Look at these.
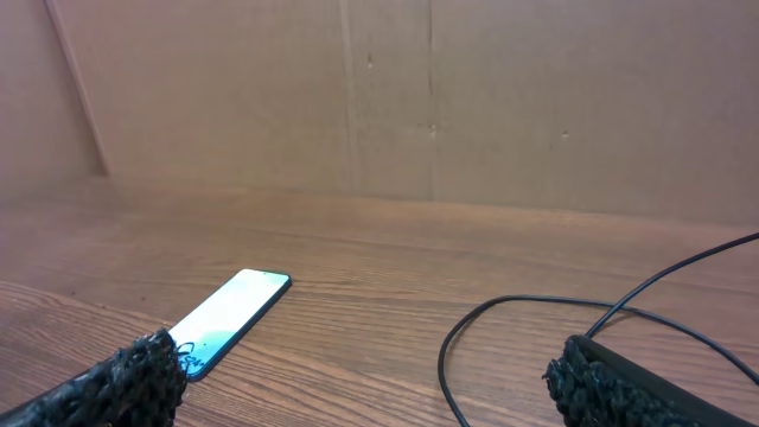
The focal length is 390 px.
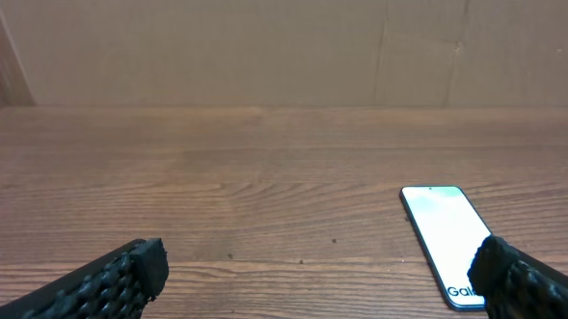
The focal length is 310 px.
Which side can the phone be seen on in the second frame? right
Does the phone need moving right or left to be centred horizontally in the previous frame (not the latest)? right
